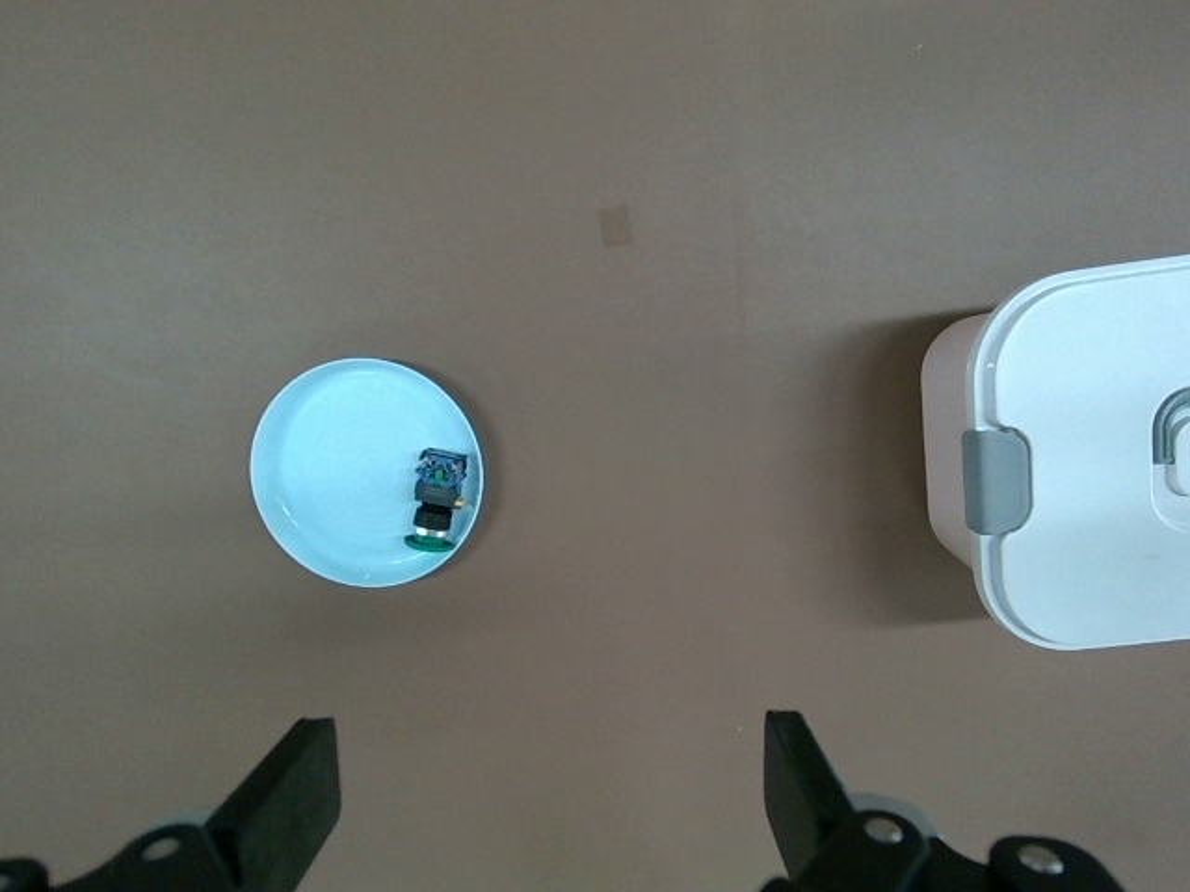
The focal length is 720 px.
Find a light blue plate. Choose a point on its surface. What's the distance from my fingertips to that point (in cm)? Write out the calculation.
Where the fingertips would meet: pixel (555, 726), depth ≈ 16.4 cm
Light blue plate: pixel (341, 437), depth ≈ 58.0 cm
Forward = object depth − fingertip depth = 58.0 − 16.4 = 41.6 cm
Right of the fingertips ≈ -19.9 cm
Down from the fingertips ≈ -7.6 cm
Distance = √(forward² + right² + down²) = √(41.6² + (-19.9)² + (-7.6)²) = 46.7 cm
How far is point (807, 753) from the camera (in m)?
0.128
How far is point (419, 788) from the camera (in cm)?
62.8
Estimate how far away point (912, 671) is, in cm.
61.3
